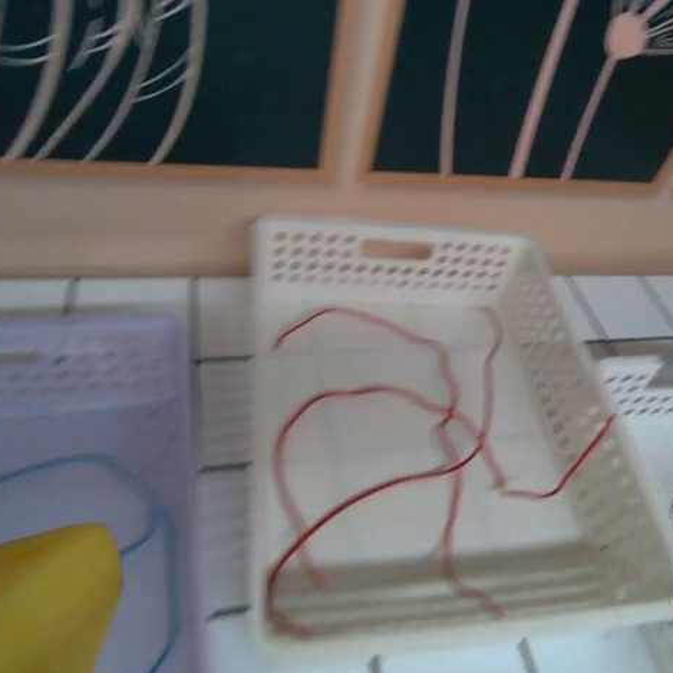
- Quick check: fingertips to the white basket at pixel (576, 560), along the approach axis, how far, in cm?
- 23.1cm.
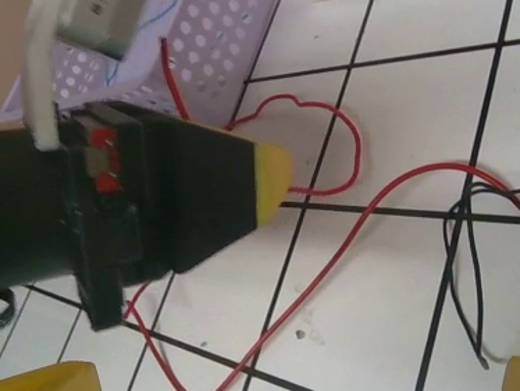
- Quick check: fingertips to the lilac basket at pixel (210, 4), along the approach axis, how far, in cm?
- 34.4cm.
